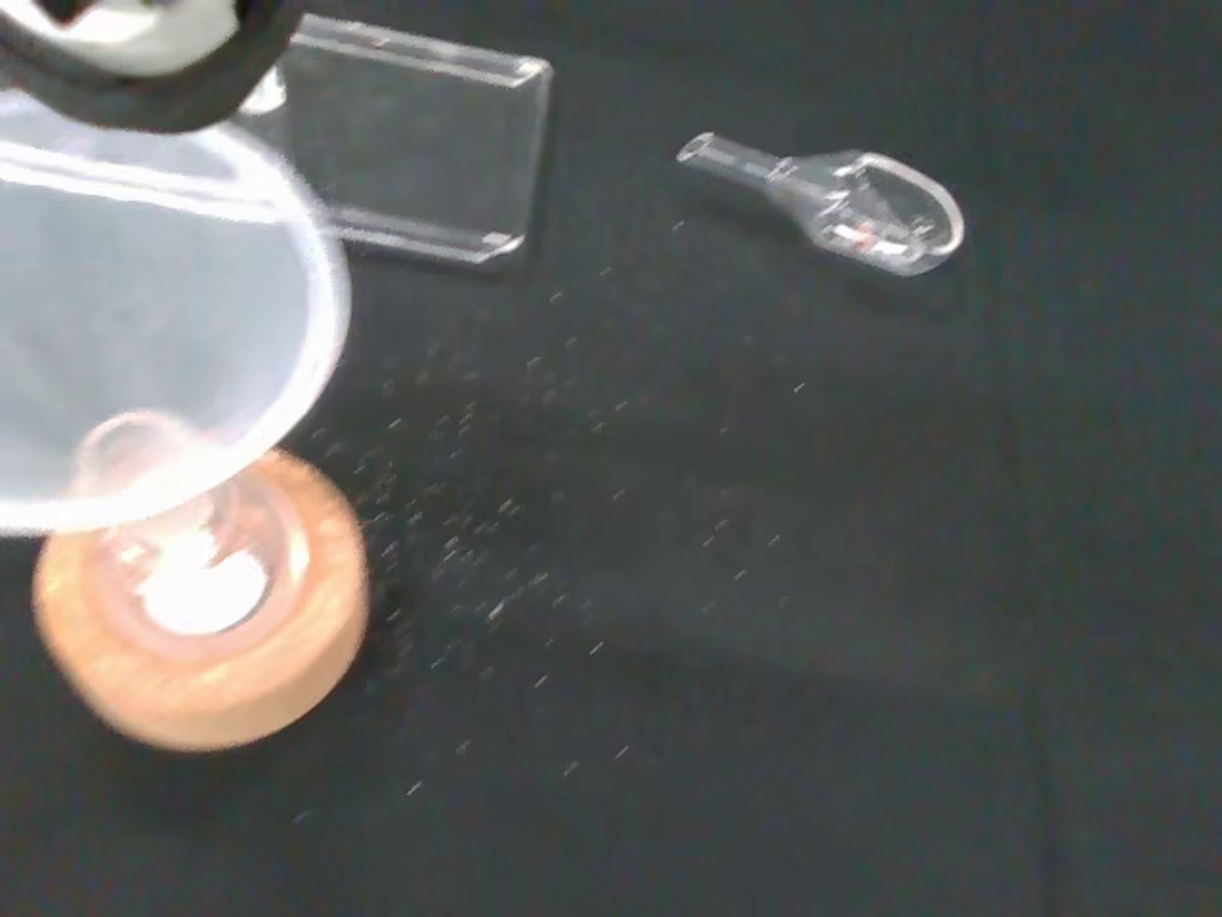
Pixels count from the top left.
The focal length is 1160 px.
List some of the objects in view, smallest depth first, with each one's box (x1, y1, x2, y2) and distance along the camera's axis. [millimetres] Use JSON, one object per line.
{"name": "round wooden base", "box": [34, 451, 369, 751], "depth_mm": 290}
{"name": "clear plastic tray", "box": [239, 15, 552, 269], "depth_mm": 432}
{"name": "clear plastic scoop", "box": [676, 134, 964, 277], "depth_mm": 439}

